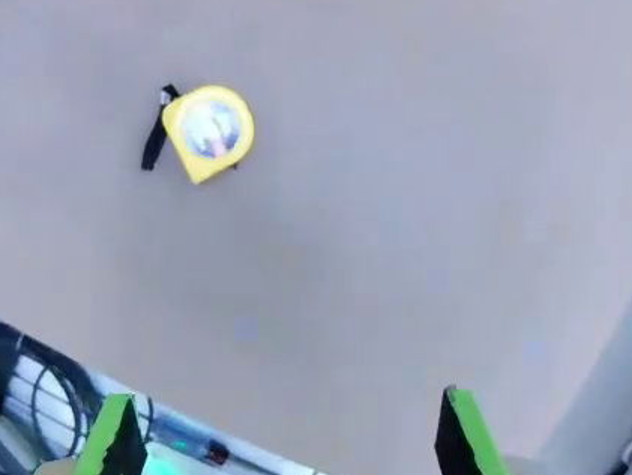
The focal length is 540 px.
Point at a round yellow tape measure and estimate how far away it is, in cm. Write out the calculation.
Pixel: (210, 130)
Opposite edges: (192, 91), (231, 166)
Size in the image = √((231 - 192)² + (166 - 91)²) = 85 px
True size ≈ 5.9 cm
Distance = focal length · true size / size in the image = 540 · 5.9 / 85 = 37.5 cm
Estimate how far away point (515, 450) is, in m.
0.459
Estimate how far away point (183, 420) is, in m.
0.575
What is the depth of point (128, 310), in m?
0.404
